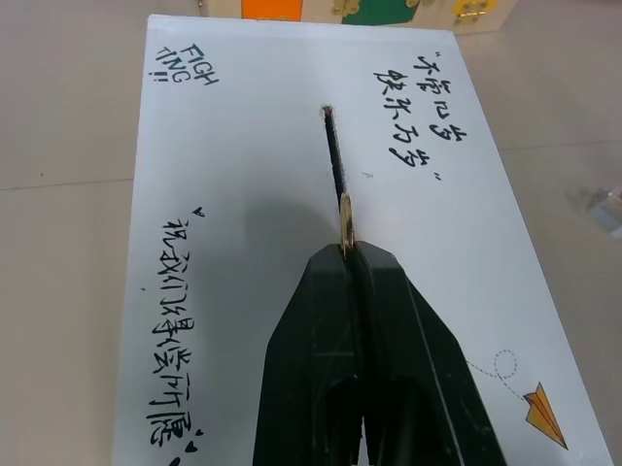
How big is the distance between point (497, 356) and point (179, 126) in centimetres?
12.2

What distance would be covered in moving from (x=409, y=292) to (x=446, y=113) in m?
0.10

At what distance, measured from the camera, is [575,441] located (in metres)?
0.10

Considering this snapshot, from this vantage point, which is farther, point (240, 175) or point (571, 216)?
point (571, 216)

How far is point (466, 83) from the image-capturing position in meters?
0.15

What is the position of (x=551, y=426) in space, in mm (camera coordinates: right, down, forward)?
(65, 52, 102)

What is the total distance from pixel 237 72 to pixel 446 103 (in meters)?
0.08

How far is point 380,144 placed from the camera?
5.26 inches

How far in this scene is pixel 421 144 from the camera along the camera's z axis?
13.6 cm

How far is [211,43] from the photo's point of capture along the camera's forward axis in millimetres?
145

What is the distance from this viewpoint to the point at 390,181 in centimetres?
12.7

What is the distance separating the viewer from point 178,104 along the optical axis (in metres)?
0.13

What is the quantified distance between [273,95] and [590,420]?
139mm

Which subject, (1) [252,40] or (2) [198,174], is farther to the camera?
(1) [252,40]

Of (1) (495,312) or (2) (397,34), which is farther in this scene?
(2) (397,34)

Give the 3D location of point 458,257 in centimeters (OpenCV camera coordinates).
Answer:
(4.6, 0.8, 11.9)

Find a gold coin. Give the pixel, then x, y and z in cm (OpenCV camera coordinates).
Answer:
(346, 220), at (1.0, -0.4, 10.7)

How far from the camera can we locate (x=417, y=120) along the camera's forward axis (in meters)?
0.14
